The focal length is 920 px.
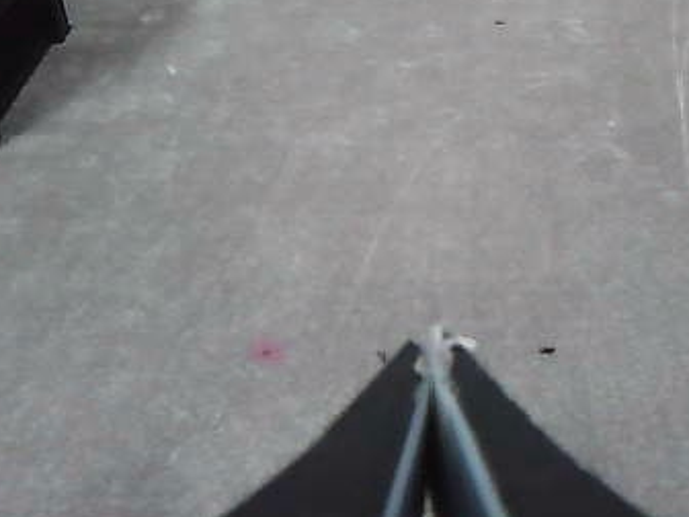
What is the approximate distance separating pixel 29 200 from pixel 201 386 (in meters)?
0.13

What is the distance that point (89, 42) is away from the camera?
1.557 feet

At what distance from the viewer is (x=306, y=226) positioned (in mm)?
346

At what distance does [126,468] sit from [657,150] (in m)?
0.24

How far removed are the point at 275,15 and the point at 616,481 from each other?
32.4 cm

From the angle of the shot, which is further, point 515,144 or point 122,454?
point 515,144

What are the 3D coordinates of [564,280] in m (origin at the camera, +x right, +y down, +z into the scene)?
(0.076, 0.008, 0.314)

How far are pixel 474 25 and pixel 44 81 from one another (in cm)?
21.2

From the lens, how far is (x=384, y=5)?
1.627 feet

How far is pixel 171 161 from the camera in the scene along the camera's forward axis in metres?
0.39

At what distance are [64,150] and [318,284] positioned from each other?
5.51 inches

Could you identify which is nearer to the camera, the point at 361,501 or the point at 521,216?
the point at 361,501

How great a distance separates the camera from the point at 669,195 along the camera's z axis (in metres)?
0.35

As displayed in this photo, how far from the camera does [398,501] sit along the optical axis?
80 mm

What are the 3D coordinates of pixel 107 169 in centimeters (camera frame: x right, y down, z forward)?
(-9.5, -3.6, 38.3)

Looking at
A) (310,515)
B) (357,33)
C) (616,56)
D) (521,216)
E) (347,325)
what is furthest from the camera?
(357,33)

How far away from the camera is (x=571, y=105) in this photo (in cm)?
40.2

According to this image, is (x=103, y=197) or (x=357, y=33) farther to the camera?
(x=357, y=33)

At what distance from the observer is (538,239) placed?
1.090ft

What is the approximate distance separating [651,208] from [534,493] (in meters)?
0.28

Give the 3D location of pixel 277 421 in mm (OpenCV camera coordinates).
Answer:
(-19, 47, 276)

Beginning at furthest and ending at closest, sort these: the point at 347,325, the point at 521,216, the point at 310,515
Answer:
the point at 521,216
the point at 347,325
the point at 310,515

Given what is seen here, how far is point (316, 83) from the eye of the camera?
1.412 ft
